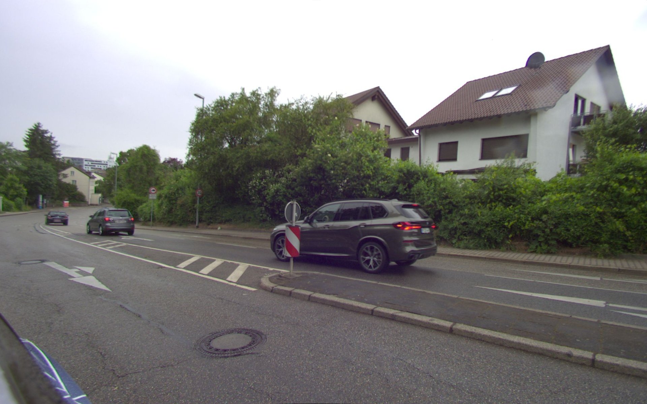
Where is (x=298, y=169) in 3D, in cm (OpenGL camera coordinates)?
(-110, 165, -1829)

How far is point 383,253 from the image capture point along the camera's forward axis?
7735mm

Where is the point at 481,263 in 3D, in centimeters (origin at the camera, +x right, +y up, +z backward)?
(493, -183, -1017)

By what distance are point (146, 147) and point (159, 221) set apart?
67.3 feet

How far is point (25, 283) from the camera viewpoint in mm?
6769

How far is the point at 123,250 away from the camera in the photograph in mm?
12267

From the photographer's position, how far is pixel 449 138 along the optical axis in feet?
78.9

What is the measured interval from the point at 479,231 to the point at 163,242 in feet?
46.2

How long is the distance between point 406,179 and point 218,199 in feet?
52.2

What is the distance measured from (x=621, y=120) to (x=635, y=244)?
18.9ft

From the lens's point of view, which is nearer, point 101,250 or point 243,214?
point 101,250

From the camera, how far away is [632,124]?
12717 millimetres

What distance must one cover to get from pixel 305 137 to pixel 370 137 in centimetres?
378

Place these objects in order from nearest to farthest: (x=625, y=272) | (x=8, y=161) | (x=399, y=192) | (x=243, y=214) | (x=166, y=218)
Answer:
(x=625, y=272)
(x=399, y=192)
(x=243, y=214)
(x=166, y=218)
(x=8, y=161)

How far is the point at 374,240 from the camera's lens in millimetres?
7801

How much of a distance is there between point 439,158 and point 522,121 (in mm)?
6115

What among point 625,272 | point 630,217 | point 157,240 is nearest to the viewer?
point 625,272

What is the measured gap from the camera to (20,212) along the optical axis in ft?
218

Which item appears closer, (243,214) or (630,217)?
(630,217)

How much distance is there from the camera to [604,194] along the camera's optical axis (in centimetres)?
1070

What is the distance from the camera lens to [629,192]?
33.0 ft

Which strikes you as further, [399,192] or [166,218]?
[166,218]

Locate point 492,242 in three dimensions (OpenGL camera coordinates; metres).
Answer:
(6.52, -1.51, -12.63)
